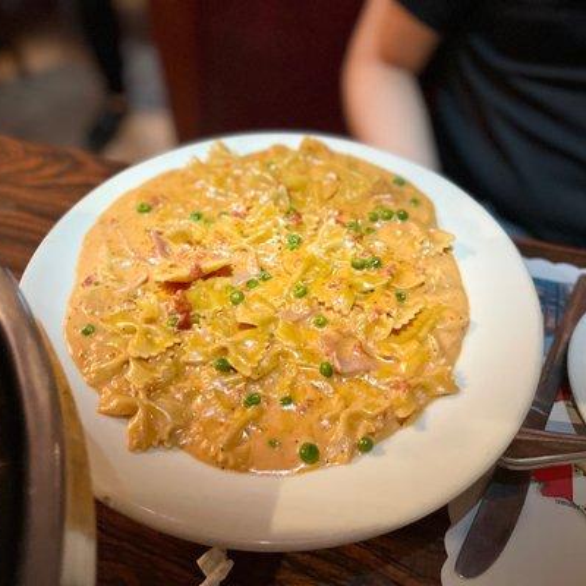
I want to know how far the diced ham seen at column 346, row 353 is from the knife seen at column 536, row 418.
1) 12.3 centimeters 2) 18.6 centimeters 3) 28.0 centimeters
1)
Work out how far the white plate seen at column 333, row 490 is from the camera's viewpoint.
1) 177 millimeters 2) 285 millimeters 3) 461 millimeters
3)
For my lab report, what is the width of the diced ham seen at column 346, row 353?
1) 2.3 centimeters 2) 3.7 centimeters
1)
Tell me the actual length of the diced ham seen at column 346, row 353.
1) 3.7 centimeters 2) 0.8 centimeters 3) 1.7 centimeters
1)
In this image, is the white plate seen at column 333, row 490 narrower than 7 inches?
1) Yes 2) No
2)
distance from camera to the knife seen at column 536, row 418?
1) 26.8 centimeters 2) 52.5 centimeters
2)
